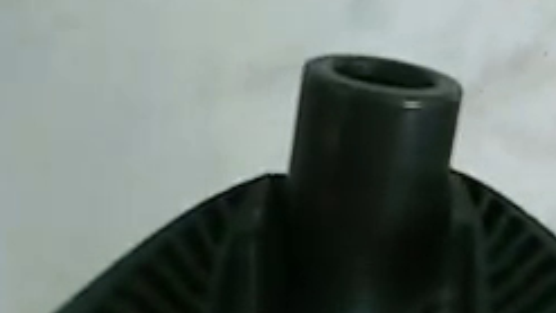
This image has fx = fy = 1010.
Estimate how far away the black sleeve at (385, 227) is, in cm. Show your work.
Physical span: about 2.2 cm
Edges: (277, 210), (446, 238)
Span in the image = sqrt((446 - 277)^2 + (238 - 210)^2) = 171 px
Depth = focal length * physical span / span in the image = 1010 * 2.2 / 171 = 13.0 cm
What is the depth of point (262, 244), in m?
0.124
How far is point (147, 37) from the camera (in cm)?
23.5
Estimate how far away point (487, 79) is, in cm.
23.6
